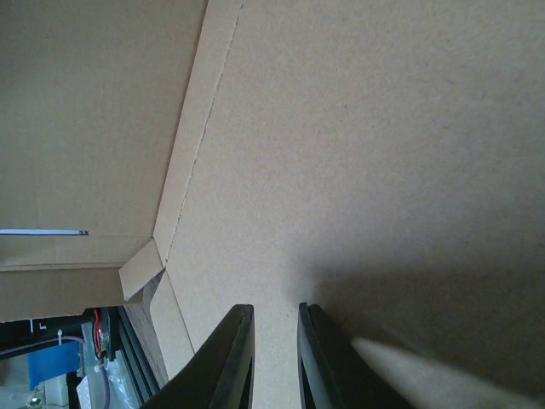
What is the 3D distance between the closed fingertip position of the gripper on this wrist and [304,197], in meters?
0.038

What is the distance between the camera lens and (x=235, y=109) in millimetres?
127

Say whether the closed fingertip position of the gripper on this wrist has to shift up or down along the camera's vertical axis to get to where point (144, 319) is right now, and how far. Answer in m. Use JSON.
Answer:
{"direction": "down", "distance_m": 0.062}

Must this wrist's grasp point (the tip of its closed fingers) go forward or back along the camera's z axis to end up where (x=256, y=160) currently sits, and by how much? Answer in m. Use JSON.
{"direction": "forward", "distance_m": 0.023}

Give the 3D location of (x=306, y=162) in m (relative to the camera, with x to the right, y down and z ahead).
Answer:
(0.010, -0.012, 0.097)

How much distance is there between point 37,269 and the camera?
218 millimetres

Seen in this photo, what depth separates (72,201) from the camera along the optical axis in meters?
0.183

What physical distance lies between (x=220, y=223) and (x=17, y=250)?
0.461 feet

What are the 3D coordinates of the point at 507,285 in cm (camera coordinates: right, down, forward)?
(4.1, 1.4, 5.7)

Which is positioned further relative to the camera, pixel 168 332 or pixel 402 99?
pixel 168 332

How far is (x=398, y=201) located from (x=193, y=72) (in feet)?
0.397

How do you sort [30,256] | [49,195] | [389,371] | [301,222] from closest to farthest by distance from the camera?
[389,371], [301,222], [49,195], [30,256]

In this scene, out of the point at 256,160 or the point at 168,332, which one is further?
the point at 168,332

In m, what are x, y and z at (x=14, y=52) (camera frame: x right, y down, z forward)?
(-0.094, -0.056, 0.121)

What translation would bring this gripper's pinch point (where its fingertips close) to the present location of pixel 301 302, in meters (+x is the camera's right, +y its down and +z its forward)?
(0.008, -0.004, 0.008)

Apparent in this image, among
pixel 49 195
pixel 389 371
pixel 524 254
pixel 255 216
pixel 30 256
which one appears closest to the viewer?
pixel 524 254

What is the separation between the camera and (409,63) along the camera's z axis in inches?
2.69

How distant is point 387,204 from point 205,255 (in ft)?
0.341

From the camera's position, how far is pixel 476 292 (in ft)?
0.199

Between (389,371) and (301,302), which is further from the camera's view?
(301,302)

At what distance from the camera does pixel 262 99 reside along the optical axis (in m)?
0.112

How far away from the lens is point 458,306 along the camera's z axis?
64mm

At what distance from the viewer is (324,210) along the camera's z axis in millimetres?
92

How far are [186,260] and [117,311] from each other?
24.9 centimetres

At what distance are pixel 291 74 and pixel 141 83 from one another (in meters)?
0.085

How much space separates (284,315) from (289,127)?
0.200ft

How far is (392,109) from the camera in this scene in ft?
0.237
